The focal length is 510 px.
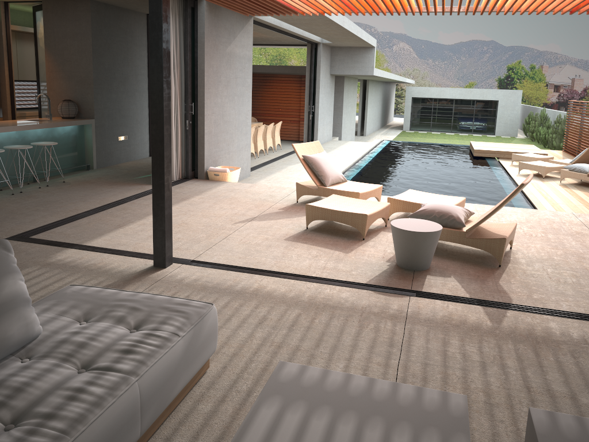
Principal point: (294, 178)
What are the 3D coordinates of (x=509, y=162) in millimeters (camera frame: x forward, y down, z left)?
(14264, -441, -6029)

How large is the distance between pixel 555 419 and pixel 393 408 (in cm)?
69

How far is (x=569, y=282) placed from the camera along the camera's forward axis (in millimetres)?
4494

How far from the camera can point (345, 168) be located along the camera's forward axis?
12.3m

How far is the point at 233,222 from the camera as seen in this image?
19.9ft

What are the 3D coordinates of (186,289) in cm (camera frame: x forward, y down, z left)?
(402, 88, 86)

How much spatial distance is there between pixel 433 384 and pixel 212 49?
697cm

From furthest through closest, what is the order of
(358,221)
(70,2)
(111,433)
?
1. (70,2)
2. (358,221)
3. (111,433)

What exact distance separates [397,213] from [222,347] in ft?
13.5

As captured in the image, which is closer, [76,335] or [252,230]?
[76,335]

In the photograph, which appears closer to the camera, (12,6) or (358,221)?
(358,221)

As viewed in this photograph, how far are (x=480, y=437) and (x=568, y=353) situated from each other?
119 cm

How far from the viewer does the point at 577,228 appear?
6344 millimetres

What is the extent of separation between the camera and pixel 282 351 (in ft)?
10.3

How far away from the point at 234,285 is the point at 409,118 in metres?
29.6

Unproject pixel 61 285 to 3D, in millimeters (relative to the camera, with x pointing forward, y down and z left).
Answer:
(4028, 846, 1848)

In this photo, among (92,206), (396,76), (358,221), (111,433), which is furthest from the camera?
(396,76)

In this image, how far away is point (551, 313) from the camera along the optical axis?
150 inches

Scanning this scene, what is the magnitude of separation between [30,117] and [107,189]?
13.1ft

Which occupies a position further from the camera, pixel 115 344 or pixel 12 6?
pixel 12 6

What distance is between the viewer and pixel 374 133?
29082 mm

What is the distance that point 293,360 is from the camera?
3038 millimetres

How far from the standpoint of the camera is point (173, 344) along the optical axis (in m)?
2.41
